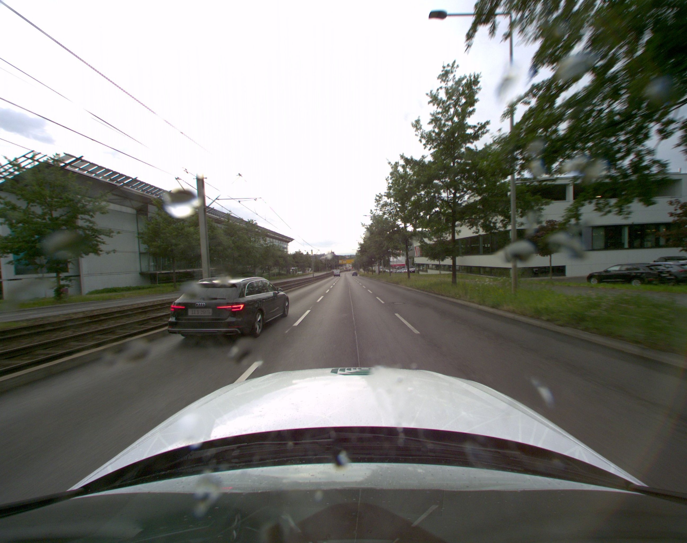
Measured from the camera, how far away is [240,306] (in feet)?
17.4

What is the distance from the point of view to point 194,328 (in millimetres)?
4368

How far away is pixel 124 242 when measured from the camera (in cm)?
4444

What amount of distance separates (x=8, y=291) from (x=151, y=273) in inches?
662

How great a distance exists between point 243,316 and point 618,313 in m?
8.36

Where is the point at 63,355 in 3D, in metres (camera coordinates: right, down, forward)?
(-5.61, 1.67, 5.07)

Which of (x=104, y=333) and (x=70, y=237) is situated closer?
(x=104, y=333)

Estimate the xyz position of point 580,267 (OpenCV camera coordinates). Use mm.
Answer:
(24431, -309, 27104)

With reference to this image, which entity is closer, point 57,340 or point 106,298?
point 57,340

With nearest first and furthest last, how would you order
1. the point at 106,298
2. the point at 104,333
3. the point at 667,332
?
the point at 667,332 < the point at 104,333 < the point at 106,298

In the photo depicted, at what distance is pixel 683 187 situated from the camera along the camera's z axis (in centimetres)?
2700

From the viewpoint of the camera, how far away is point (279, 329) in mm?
6858

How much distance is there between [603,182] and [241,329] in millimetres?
9566

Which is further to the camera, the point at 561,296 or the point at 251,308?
the point at 561,296

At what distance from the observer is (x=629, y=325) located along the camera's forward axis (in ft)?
17.2

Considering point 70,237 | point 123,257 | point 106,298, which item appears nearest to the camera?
point 70,237

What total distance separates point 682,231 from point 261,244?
205 feet

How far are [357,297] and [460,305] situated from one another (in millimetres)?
5998

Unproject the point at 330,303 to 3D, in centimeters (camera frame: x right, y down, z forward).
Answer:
(-88, 159, 1245)

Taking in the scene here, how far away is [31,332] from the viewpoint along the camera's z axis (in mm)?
8350

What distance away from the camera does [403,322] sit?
7.63 metres

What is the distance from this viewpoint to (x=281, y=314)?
329 inches

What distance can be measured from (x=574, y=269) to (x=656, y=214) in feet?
33.9
